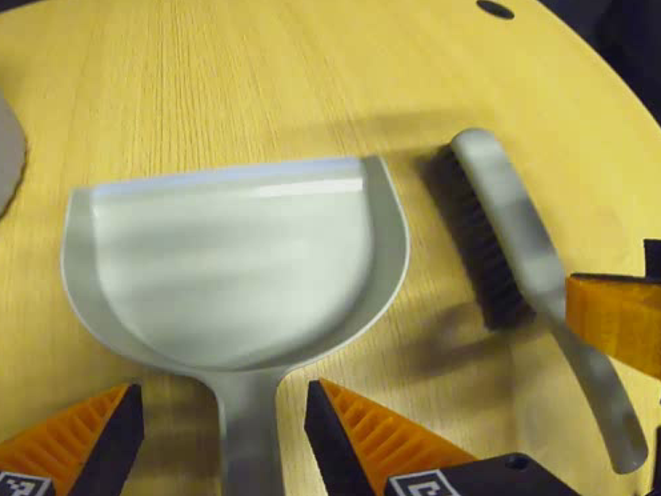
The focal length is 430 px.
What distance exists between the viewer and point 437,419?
20.7cm

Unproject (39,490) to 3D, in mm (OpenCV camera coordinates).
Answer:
(-53, 57, 57)

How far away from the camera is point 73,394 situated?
0.565 feet

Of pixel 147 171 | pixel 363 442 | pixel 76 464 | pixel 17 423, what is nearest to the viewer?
pixel 76 464

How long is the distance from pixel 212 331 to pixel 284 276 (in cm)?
4.8

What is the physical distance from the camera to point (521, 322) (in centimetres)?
23.5

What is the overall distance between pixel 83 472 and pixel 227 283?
0.141 metres

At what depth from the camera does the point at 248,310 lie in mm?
206

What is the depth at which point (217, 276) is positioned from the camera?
0.210m

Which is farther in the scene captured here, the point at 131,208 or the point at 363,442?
the point at 131,208

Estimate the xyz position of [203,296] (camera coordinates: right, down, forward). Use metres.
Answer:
(-0.063, 0.028, 0.205)

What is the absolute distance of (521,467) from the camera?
0.082 meters

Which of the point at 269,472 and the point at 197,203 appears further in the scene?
the point at 197,203

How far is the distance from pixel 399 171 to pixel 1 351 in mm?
263

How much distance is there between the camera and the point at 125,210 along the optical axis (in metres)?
0.210

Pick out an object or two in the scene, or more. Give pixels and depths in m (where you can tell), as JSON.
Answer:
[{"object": "dustpan", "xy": [237, 271], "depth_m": 0.213}, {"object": "wooden desktop", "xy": [191, 64]}, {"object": "broom", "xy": [519, 258]}]

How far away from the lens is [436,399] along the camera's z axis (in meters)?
0.212

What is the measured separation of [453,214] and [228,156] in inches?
5.64
